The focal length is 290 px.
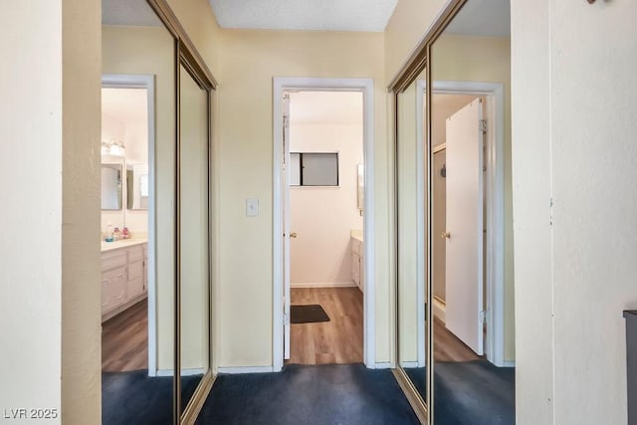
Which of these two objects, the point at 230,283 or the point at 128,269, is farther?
the point at 230,283

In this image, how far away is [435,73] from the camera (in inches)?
57.6

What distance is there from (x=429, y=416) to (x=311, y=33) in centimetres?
248

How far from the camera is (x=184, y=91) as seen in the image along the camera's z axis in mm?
1556

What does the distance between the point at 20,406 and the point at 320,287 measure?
3869mm

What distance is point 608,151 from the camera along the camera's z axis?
2.05 feet

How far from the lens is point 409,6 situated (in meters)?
1.66

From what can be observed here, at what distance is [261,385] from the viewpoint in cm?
192

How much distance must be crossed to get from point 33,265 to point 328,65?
6.60 ft

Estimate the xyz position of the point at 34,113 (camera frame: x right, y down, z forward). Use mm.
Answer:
(-581, -201, 601)

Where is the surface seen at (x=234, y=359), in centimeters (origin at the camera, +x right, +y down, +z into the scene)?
(-59, 104, 207)

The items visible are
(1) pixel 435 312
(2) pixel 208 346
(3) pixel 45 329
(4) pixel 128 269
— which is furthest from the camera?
(2) pixel 208 346

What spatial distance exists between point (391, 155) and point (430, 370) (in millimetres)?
1355

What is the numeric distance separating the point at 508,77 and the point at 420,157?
33.5 inches

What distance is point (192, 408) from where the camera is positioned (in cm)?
164

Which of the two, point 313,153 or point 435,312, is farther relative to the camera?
point 313,153

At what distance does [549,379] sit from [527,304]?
162mm

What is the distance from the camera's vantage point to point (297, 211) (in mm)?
4363

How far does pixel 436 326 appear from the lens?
1.48m

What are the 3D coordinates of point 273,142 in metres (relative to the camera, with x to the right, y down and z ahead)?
(-0.32, -0.49, 2.09)

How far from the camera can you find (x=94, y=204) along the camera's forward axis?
70cm

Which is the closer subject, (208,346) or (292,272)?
(208,346)

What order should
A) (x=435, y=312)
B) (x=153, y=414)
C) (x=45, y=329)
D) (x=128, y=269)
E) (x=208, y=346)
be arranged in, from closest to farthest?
(x=45, y=329), (x=128, y=269), (x=153, y=414), (x=435, y=312), (x=208, y=346)
